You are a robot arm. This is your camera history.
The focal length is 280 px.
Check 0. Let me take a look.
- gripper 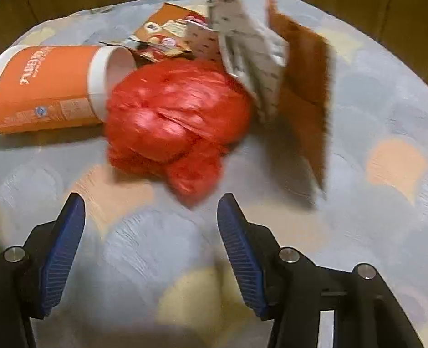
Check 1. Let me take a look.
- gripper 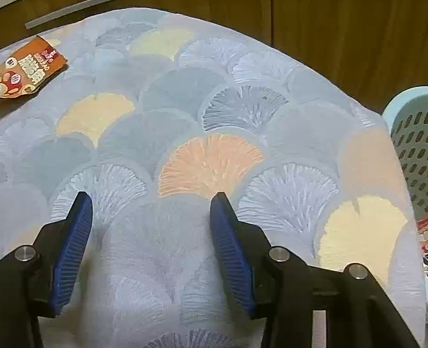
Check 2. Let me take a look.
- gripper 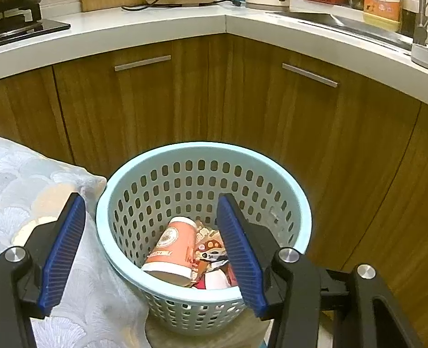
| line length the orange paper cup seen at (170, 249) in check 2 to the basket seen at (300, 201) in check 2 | 0.210 meters |
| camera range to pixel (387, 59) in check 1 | 0.520 meters |
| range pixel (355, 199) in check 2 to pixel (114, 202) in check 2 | 0.508 meters |
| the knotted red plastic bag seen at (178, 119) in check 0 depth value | 0.143 meters |
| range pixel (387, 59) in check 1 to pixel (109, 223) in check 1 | 0.661 meters |
